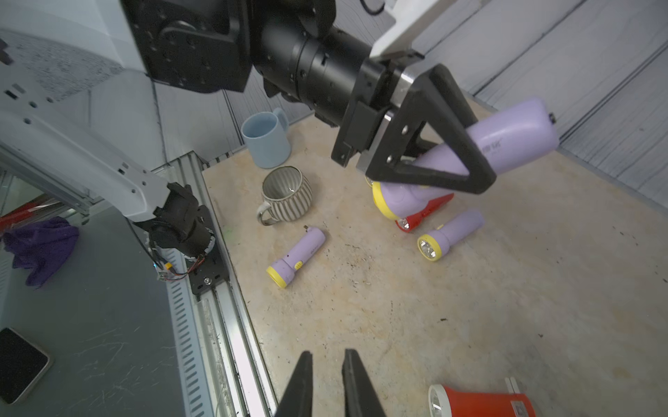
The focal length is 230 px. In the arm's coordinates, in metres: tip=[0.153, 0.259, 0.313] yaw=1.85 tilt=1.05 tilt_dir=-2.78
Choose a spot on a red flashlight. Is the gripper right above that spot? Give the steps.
Red flashlight: pixel (480, 402)
Going straight down, the gripper lands at: (359, 379)
Error right in the image: about 0.148 m
Error up in the image: about -0.023 m
Image right, in the arm's axes = (cos(yaw), sin(yaw)) = (cos(1.85), sin(1.85)) = (-0.276, 0.961)
Image up, in the arm's axes = (-sin(yaw), cos(yaw)) = (-0.961, -0.276)
Move = error right * image right + error up * image up = 0.148 * (-0.276, 0.961) + (-0.023) * (-0.961, -0.276) = (-0.019, 0.149) m
New position = tip + move = (0.153, 0.259) + (-0.019, 0.149) = (0.134, 0.408) m
Distance to move = sqrt((-0.019)^2 + 0.149^2) = 0.150 m
Lined up (within 0.02 m)? 0.150 >= 0.02, so no
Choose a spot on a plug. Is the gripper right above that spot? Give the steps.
Plug: pixel (307, 228)
Going straight down, the gripper lands at: (359, 379)
Error right in the image: about -0.089 m
Error up in the image: about 0.234 m
Image right, in the arm's axes = (cos(yaw), sin(yaw)) = (cos(1.85), sin(1.85)) = (-0.276, 0.961)
Image up, in the arm's axes = (-sin(yaw), cos(yaw)) = (-0.961, -0.276)
Move = error right * image right + error up * image up = -0.089 * (-0.276, 0.961) + 0.234 * (-0.961, -0.276) = (-0.200, -0.150) m
New position = tip + move = (0.153, 0.259) + (-0.200, -0.150) = (-0.047, 0.109) m
Distance to move = sqrt((-0.200)^2 + (-0.150)^2) = 0.250 m
Lined up (within 0.02 m)? 0.250 >= 0.02, so no
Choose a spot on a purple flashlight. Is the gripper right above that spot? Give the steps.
Purple flashlight: pixel (517, 137)
Going straight down, the gripper lands at: (359, 379)
Error right in the image: about 0.115 m
Error up in the image: about 0.112 m
Image right, in the arm's axes = (cos(yaw), sin(yaw)) = (cos(1.85), sin(1.85)) = (-0.276, 0.961)
Image up, in the arm's axes = (-sin(yaw), cos(yaw)) = (-0.961, -0.276)
Move = error right * image right + error up * image up = 0.115 * (-0.276, 0.961) + 0.112 * (-0.961, -0.276) = (-0.139, 0.080) m
New position = tip + move = (0.153, 0.259) + (-0.139, 0.080) = (0.014, 0.339) m
Distance to move = sqrt((-0.139)^2 + 0.080^2) = 0.160 m
Lined up (within 0.02 m)? 0.160 >= 0.02, so no
